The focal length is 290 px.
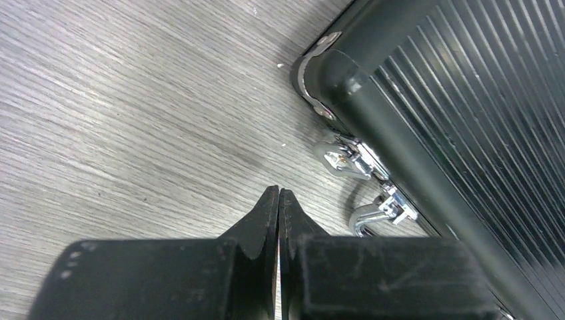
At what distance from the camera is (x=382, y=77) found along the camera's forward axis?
0.105 m

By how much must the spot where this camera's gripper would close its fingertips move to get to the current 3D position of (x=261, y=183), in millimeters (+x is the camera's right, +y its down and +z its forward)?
(-10, -4, 27)

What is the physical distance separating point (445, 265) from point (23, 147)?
0.605ft

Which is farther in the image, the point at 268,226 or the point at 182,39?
the point at 182,39

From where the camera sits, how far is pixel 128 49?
14.0cm

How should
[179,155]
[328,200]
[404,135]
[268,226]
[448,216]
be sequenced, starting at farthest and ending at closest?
[328,200]
[179,155]
[448,216]
[404,135]
[268,226]

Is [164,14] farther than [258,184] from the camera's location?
No

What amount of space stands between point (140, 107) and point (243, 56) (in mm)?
60

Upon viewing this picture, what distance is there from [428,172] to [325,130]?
0.227ft

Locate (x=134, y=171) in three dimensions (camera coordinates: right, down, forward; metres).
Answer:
(-0.081, 0.006, 0.157)

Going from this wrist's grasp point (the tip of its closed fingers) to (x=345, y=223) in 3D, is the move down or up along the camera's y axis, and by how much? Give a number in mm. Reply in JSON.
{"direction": "down", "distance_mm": 25}

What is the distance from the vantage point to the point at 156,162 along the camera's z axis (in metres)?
0.159

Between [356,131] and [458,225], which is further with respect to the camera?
[458,225]

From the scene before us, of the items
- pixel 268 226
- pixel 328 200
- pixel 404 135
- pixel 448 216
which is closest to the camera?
pixel 268 226

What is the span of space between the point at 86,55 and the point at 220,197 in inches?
3.88

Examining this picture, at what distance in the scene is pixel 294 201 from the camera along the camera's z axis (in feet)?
0.396

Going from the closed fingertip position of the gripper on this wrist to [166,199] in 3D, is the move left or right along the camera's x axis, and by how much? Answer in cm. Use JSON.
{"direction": "left", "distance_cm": 6.3}

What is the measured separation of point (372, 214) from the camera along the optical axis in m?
0.176

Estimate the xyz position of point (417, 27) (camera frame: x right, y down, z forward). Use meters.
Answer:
(0.049, -0.049, 0.104)

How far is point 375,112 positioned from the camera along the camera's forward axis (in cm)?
10.7

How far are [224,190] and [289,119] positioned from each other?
57 mm

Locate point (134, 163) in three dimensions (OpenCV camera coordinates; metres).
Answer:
(-0.080, 0.002, 0.156)

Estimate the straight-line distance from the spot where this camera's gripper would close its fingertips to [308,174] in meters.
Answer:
0.039

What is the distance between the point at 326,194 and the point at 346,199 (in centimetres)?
1.6

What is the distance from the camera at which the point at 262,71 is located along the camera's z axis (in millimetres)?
158

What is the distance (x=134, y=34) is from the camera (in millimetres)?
139

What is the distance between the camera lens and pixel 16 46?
13.0 centimetres
